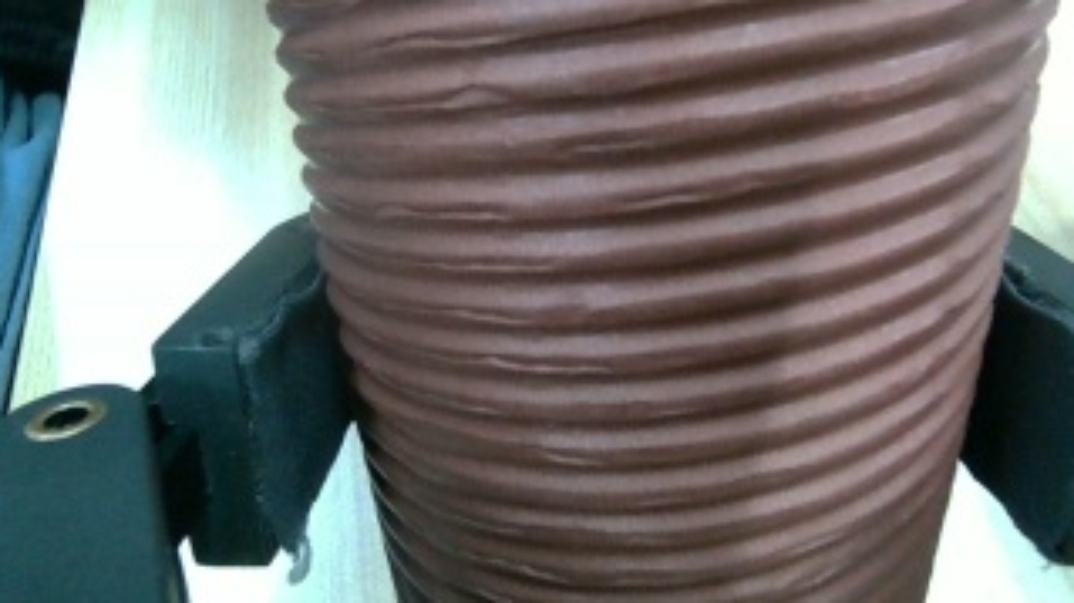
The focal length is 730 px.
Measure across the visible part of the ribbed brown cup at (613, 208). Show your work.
True span ~ 6.0 cm
Edges: (318, 208), (1011, 208)
Span in pixels = 1011 - 318 = 693 px
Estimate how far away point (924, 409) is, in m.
0.06
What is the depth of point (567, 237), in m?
0.05
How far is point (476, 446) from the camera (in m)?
0.06
